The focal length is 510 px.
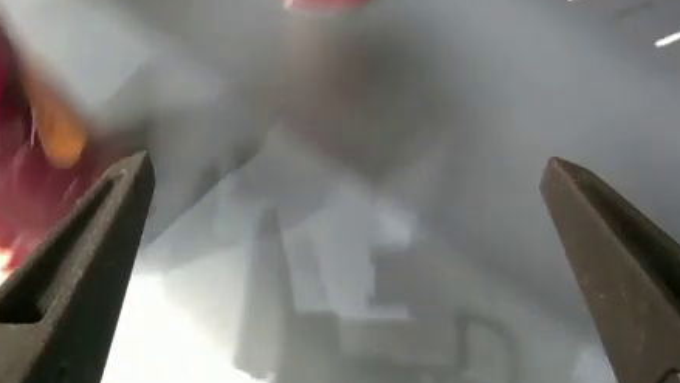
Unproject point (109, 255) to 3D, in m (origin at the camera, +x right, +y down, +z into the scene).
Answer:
(-0.044, 0.012, 0.094)

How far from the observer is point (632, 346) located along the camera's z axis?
91mm

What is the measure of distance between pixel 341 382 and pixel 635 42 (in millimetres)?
223

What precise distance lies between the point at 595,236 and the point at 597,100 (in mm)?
215

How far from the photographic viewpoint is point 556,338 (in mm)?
227

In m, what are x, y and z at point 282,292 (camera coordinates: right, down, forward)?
(-0.026, 0.045, 0.225)

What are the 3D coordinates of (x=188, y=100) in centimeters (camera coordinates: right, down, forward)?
(-8.0, -4.8, 26.1)

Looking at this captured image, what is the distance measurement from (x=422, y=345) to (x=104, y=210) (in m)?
0.16

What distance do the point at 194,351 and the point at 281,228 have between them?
0.216 feet

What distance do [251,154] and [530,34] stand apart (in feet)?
0.58

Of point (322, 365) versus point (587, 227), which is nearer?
point (587, 227)

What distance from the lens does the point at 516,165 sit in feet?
0.87

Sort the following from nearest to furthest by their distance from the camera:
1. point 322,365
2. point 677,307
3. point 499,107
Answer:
1. point 677,307
2. point 322,365
3. point 499,107

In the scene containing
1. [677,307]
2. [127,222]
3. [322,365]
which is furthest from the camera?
[322,365]

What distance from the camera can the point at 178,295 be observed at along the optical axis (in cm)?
22.0

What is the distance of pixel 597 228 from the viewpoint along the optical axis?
102mm

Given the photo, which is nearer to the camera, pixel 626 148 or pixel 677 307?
pixel 677 307

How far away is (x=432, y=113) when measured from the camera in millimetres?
273

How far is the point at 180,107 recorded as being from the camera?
25.8 centimetres

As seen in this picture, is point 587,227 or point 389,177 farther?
point 389,177

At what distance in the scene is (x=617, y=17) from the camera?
10.21 inches

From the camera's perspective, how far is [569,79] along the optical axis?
0.954 ft

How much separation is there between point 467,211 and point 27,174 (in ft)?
0.62
